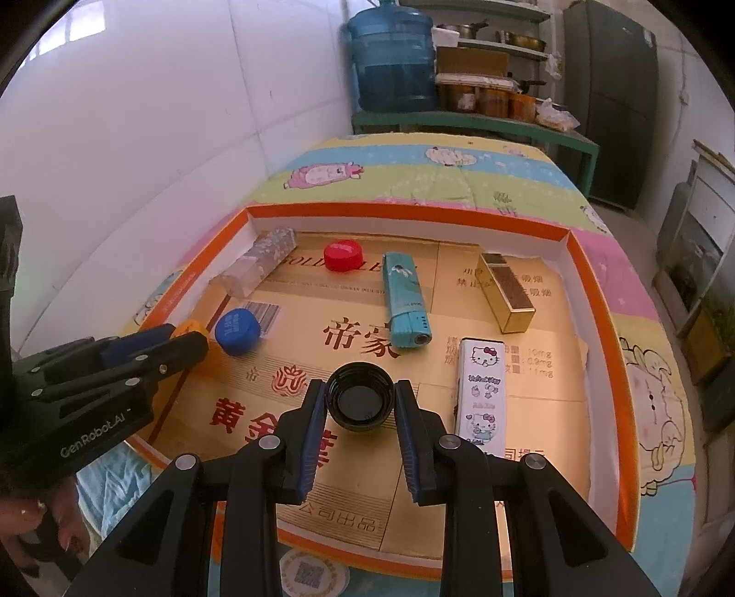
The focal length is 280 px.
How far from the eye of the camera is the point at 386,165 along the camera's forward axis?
14.96 inches

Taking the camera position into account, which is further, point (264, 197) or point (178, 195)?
point (264, 197)

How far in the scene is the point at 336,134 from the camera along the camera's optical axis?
66.3cm

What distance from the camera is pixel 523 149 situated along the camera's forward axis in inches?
17.68

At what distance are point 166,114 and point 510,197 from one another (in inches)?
16.69

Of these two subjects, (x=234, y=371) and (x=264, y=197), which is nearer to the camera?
(x=234, y=371)

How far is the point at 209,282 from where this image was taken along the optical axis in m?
0.218

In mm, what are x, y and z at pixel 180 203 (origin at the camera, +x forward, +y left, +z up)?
(273, 220, 134)

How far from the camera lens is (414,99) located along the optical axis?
26.77 inches

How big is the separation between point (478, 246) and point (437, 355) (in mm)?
115

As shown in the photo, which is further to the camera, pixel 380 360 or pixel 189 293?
pixel 189 293

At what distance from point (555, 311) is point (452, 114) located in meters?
0.804

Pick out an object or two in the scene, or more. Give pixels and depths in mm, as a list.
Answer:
- orange-rimmed tray (593, 285): 143 mm
- black cap (361, 402): 121 mm

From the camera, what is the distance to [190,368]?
0.167 metres

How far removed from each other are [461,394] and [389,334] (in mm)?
57

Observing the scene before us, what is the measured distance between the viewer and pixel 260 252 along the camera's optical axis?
206 millimetres

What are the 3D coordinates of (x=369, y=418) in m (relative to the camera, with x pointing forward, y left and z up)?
(0.116, -0.003, -0.044)

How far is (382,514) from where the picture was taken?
0.105m
